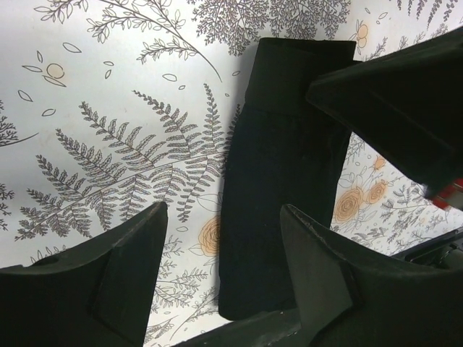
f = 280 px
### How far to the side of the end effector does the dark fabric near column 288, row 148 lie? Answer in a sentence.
Centering the tool tip on the dark fabric near column 288, row 148 calls for a sideways translation of 4 cm right.

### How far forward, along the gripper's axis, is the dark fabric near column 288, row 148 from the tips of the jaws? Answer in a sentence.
Along where the gripper points, the separation between its tips and the dark fabric near column 288, row 148 is 6 cm.

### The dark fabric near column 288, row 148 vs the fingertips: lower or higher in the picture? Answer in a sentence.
The dark fabric near column 288, row 148 is higher in the picture.

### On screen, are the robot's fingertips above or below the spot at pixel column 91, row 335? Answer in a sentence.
The robot's fingertips appear above the spot at pixel column 91, row 335 in the shot.

